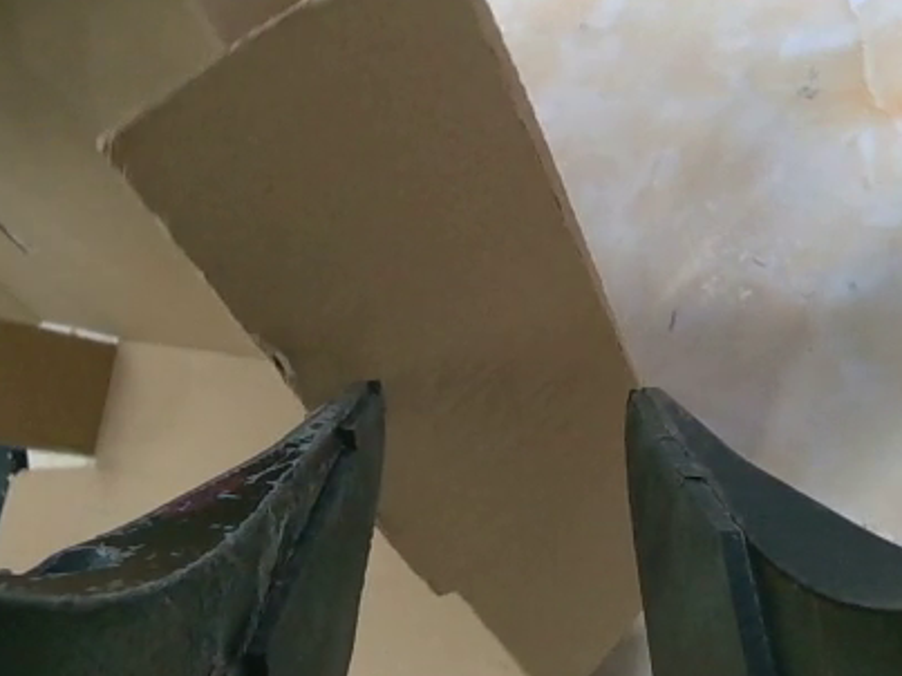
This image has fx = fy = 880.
**Question:** I need to center on the box near (195, 110). Shift left or right?
**Answer:** left

**Question:** How far forward along the gripper's axis does the box near (195, 110) sit relative to the gripper's fingertips? No need to be exact.
**Answer:** 2 centimetres

